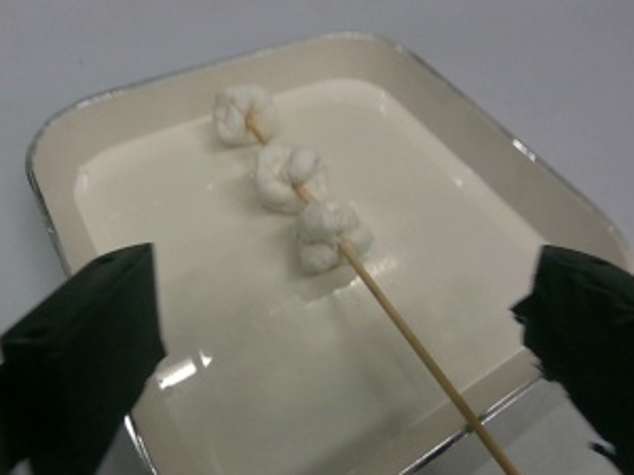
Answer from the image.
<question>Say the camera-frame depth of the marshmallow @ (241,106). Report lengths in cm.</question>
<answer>17.4</answer>
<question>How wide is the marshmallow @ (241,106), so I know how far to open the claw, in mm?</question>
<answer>23</answer>
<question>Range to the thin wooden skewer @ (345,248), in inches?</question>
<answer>5.5</answer>
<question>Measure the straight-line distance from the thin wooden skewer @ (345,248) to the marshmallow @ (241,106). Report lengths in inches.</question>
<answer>2.9</answer>
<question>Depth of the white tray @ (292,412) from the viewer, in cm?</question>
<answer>12.1</answer>
